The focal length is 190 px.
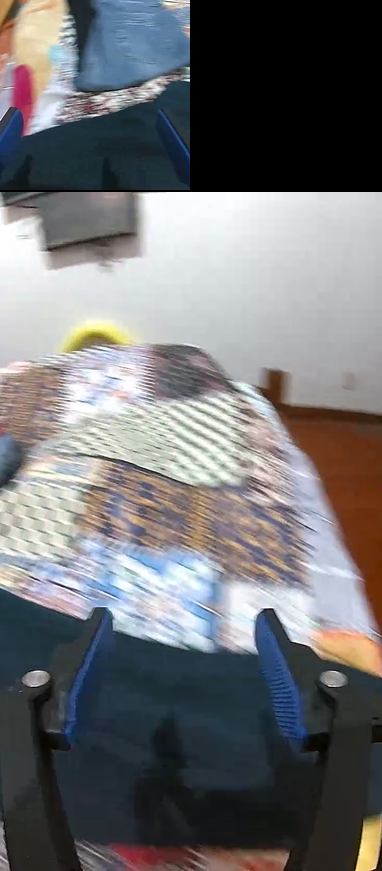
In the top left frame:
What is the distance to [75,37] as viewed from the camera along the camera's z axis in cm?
40.5

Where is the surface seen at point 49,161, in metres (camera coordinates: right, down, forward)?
(-0.057, 0.087, 0.225)

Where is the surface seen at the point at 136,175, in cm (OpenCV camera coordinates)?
(4.9, 9.9, 20.7)

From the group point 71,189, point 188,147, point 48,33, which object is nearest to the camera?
point 188,147

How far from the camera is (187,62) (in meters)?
0.310

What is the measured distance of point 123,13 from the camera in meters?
0.395

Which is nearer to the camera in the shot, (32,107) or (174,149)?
(174,149)

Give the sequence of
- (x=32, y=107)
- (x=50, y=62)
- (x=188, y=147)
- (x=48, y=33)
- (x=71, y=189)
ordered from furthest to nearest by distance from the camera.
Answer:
(x=48, y=33)
(x=50, y=62)
(x=32, y=107)
(x=71, y=189)
(x=188, y=147)

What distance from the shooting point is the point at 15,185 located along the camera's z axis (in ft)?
0.678

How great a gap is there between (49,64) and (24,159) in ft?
0.605

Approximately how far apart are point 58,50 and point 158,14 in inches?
10.04

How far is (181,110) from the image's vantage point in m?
0.245

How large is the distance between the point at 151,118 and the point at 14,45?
29.9 centimetres

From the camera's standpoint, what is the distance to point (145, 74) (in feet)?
1.086

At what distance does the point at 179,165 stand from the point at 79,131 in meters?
0.172

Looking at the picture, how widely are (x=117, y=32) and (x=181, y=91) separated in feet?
0.613

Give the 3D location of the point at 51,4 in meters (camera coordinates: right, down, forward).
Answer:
(-0.112, -0.230, 0.430)

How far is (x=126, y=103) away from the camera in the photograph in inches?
12.72

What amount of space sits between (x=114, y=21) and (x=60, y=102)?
208 mm

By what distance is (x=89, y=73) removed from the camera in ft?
1.102

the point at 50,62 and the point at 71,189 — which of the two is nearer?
the point at 71,189

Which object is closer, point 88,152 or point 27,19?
point 88,152

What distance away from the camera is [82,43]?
1.272 feet
